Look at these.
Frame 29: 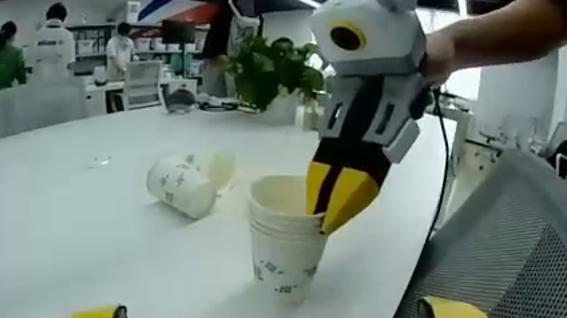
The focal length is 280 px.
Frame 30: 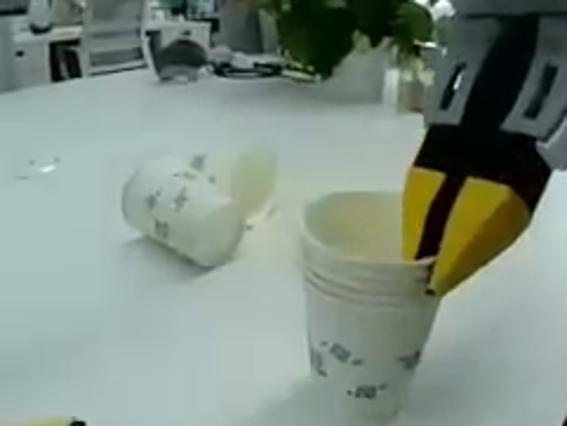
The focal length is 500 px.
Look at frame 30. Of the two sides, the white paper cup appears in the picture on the left.
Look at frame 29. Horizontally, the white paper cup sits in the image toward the left.
